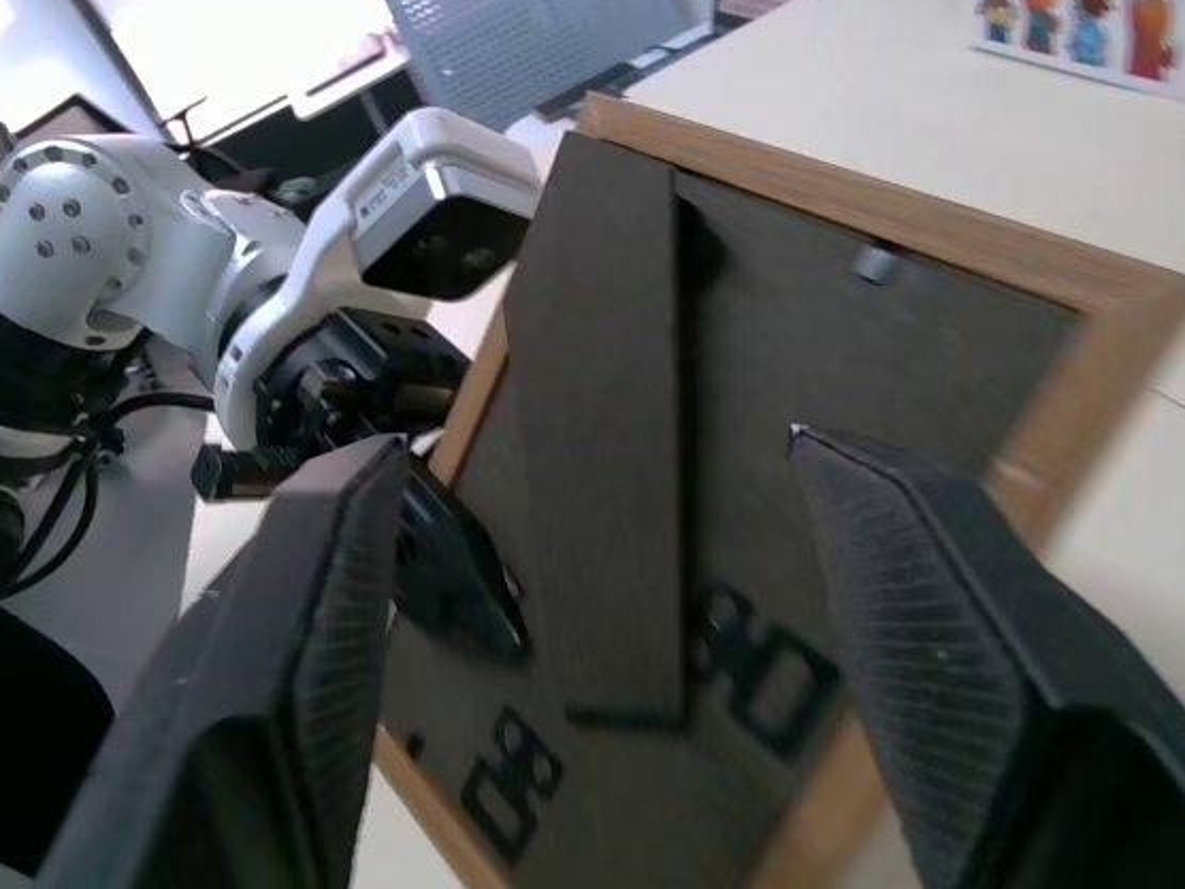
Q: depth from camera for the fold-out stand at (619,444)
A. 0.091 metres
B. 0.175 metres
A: B
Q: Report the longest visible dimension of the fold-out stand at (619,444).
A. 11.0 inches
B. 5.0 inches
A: B
